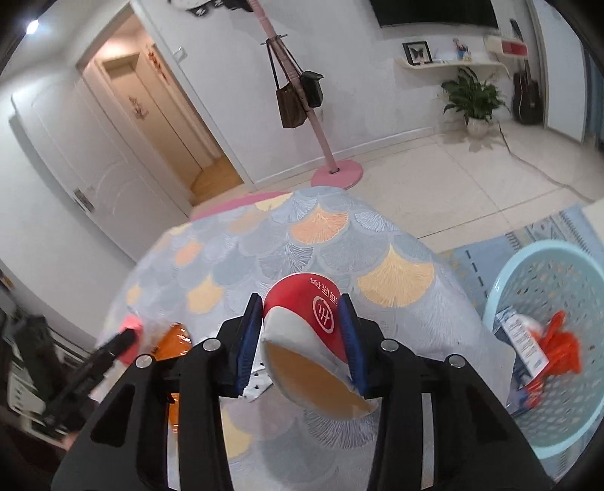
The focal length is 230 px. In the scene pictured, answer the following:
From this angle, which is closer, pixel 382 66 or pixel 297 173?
pixel 382 66

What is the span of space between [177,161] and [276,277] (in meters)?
2.975

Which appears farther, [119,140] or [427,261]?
[119,140]

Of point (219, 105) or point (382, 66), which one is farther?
point (219, 105)

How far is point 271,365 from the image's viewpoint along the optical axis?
0.091m

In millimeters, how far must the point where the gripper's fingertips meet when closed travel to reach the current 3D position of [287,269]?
82

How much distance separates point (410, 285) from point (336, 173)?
144.3cm

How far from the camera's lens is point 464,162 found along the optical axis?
45.14 inches

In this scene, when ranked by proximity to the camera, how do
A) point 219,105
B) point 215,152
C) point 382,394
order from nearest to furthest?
point 382,394 → point 219,105 → point 215,152

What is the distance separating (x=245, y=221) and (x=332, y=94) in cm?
139.9

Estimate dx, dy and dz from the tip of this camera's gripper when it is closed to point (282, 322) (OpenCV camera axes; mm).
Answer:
(-10, -3, -33)

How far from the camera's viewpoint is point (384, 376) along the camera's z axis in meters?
0.066

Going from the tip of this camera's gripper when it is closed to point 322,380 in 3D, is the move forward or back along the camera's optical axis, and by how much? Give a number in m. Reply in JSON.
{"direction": "back", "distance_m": 0.041}

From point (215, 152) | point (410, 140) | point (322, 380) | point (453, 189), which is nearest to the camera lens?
point (322, 380)

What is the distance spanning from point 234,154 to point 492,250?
65.58 inches

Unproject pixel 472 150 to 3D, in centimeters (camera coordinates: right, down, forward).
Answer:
(116.7, -65.2, 117.5)

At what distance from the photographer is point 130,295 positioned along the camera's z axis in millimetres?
315

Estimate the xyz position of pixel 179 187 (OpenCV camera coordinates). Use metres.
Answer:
(-1.256, -0.598, 2.103)

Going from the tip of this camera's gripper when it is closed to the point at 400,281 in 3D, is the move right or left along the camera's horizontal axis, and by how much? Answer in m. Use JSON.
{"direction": "right", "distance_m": 0.070}

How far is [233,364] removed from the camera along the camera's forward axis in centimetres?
7.1

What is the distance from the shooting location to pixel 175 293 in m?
0.259

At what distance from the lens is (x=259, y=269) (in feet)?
0.730

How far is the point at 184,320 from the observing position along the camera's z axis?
226 millimetres

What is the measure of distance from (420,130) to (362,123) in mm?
454

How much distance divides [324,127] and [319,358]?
5.315ft

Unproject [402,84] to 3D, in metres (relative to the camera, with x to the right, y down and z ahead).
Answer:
(0.675, -1.076, 1.177)

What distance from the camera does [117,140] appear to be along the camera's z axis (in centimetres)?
129.6
